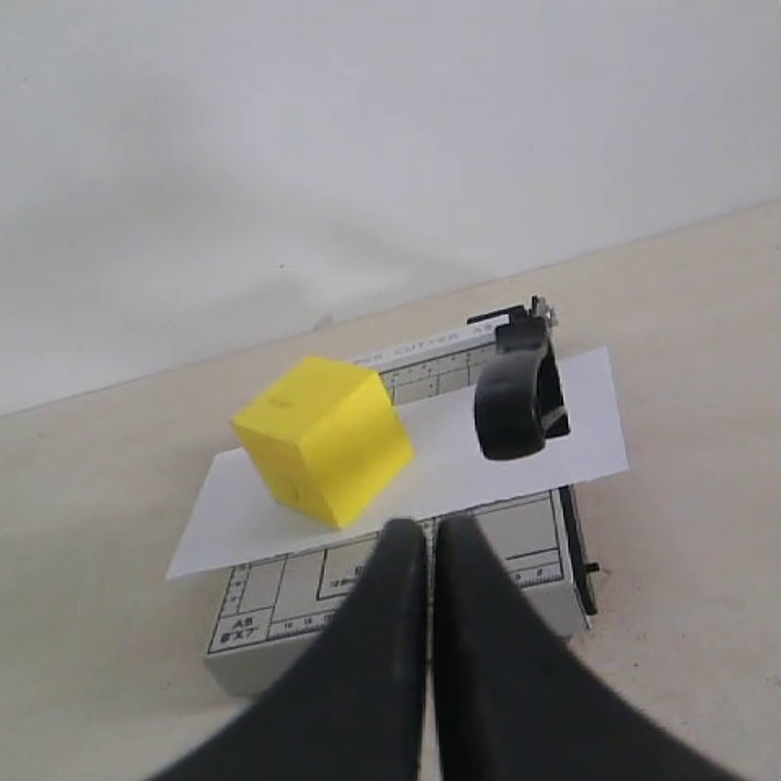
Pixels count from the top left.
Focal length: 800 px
Operator: How much do the fingers need to go left or right to get in line with the paper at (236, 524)?
Robot: left 4.2 inches
Operator: What's the along-axis gap between the gripper tips and the paper?
Robot: 11.4 inches
Operator: how far from the cube are the gripper tips right now
Robot: 11.1 inches
